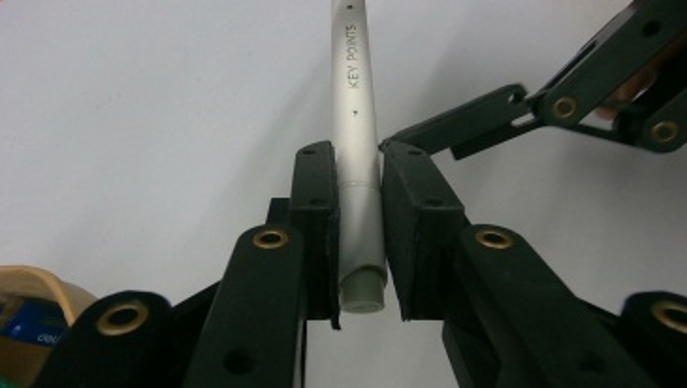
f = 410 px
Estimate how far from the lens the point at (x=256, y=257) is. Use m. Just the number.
0.070
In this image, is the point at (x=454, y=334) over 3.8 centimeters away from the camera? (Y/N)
Y
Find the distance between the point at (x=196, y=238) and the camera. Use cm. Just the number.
20.3
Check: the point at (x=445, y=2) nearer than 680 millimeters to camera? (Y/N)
Y
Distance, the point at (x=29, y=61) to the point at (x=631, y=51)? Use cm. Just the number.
34.0
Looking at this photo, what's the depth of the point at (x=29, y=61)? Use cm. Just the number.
27.3
